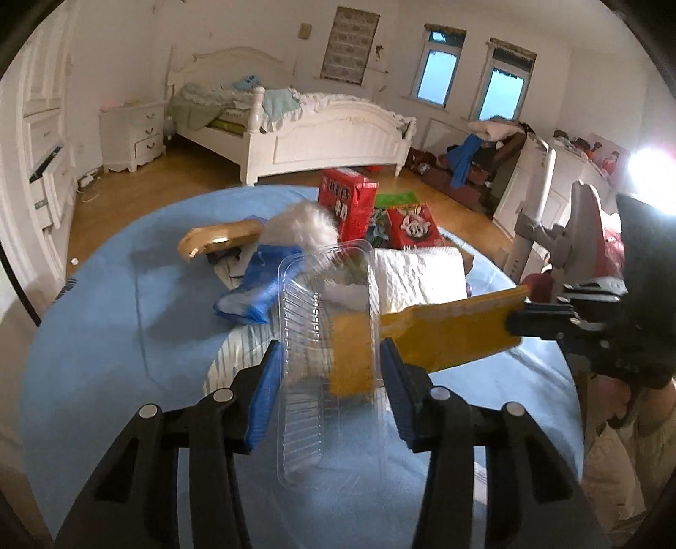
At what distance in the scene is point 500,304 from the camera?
0.14 meters

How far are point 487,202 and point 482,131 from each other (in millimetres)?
897

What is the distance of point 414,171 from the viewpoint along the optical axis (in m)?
3.03

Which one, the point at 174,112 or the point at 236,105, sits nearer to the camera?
the point at 236,105

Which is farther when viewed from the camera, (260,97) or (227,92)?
(227,92)

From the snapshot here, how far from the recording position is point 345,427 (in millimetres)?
141

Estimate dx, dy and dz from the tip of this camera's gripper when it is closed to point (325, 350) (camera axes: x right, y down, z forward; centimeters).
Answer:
(-0.3, 0.3, 0.9)

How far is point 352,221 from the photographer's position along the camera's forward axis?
0.23m

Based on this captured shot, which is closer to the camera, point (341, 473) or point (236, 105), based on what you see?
point (341, 473)

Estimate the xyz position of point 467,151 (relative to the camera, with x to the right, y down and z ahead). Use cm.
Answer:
(138.2, -134.1, 216.1)

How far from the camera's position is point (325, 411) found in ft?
0.47

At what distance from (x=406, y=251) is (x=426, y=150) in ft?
11.98

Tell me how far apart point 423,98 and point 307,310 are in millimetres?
4137

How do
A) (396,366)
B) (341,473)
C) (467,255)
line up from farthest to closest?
(467,255), (341,473), (396,366)

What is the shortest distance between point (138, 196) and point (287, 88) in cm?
121.7

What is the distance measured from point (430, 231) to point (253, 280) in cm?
18.5

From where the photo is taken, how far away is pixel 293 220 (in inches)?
8.34

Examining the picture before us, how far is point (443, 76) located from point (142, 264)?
4.15 m

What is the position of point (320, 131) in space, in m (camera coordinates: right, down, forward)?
(-0.080, -1.040, 1.581)

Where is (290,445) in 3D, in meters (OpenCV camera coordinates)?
(-0.024, 0.091, 0.124)

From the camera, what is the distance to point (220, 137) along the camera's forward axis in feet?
4.92

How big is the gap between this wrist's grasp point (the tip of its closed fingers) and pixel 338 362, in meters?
0.01

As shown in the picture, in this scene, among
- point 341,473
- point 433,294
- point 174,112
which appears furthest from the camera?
point 174,112

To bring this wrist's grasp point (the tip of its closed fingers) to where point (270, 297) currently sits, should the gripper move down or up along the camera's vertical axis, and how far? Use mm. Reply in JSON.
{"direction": "up", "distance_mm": 24}

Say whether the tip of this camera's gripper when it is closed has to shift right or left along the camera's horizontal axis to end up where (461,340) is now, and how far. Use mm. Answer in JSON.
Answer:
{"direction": "right", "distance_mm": 80}

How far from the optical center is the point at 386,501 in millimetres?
111

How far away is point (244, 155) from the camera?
1322 millimetres
